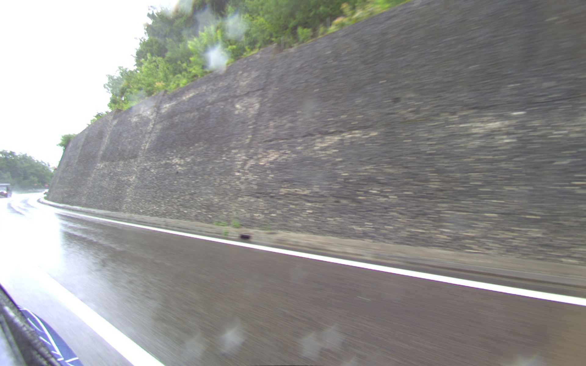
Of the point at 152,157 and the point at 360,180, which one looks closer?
the point at 360,180

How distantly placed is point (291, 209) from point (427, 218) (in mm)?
3778

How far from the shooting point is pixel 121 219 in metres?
15.4

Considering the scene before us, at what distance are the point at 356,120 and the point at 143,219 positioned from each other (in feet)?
35.7

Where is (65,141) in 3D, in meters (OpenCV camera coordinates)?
(-32.41, -5.65, 44.35)

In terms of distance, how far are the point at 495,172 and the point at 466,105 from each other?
5.39ft

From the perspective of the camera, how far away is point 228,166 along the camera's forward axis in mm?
11521

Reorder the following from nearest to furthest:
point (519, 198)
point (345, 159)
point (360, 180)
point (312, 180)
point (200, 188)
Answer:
1. point (519, 198)
2. point (360, 180)
3. point (345, 159)
4. point (312, 180)
5. point (200, 188)

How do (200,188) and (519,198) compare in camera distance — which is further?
(200,188)

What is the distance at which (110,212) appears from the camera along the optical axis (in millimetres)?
18638

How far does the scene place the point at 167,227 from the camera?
474 inches

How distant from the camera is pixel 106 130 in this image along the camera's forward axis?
1006 inches

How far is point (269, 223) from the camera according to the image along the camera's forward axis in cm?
927

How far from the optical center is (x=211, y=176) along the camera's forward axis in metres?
12.1

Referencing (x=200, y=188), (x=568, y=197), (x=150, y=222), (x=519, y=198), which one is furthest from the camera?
(x=150, y=222)

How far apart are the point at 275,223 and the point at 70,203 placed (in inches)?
1035

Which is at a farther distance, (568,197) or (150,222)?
(150,222)

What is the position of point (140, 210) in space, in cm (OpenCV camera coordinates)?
(-759, 143, 1564)

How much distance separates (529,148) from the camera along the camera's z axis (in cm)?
562

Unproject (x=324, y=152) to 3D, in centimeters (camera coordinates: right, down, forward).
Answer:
(103, -82, 863)

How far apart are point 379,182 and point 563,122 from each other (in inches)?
138

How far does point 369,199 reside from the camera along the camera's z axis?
7.31 meters

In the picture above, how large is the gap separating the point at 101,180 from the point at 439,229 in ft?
75.1
